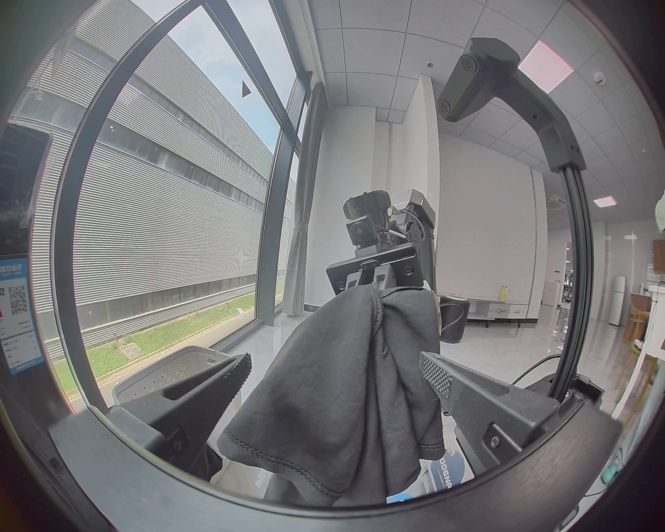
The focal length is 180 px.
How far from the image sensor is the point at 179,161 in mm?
606

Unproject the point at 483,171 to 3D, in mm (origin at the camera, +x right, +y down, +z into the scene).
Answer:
(2346, -1467, 2051)

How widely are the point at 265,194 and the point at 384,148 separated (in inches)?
69.33

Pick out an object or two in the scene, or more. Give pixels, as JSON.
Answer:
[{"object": "garment", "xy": [347, 402]}]

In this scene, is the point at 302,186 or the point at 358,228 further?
the point at 302,186

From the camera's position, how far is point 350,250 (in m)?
2.063

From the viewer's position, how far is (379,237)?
0.226 m

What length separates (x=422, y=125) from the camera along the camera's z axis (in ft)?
4.559

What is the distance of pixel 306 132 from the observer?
1.659 m

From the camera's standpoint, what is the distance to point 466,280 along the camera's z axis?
2161mm

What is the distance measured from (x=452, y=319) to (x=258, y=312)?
1.922 m

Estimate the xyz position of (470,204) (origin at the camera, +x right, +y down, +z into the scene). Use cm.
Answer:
(200.5, -88.7, 210.7)

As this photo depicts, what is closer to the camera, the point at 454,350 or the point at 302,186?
the point at 454,350

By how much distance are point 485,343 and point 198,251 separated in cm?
263.0

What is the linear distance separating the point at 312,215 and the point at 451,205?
190.4 cm

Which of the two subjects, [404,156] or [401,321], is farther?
[404,156]

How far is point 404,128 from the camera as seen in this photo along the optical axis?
2019 millimetres

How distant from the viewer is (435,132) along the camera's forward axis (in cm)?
129.5
